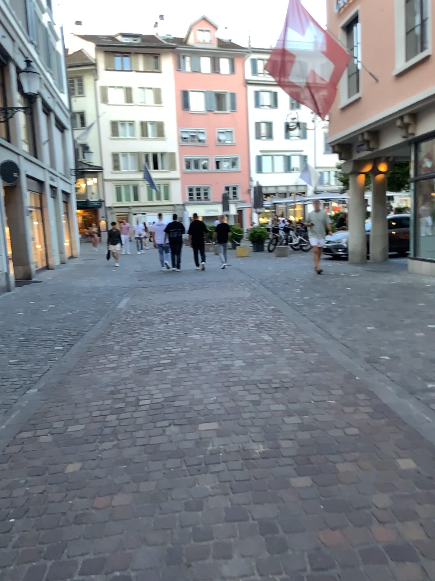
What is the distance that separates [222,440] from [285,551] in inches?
41.0

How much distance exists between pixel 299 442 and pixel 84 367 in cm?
251

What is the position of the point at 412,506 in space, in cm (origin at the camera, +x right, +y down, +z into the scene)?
(87, 98, 213)

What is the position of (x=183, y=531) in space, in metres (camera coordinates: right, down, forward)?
(-0.14, 1.05, 2.04)

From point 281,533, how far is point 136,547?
1.96ft

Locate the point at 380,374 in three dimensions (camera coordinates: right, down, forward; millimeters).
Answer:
(1329, 731, 3885)

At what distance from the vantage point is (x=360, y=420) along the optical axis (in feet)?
10.0

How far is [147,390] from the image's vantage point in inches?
151

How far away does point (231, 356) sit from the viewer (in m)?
4.61

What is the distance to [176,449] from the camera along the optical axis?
110 inches

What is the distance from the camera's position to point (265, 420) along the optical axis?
313 cm

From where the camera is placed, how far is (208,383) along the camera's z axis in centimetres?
390

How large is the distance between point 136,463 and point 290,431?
947 millimetres

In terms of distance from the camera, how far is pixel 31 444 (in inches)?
119

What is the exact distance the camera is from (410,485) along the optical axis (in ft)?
7.51

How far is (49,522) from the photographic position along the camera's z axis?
2162 millimetres
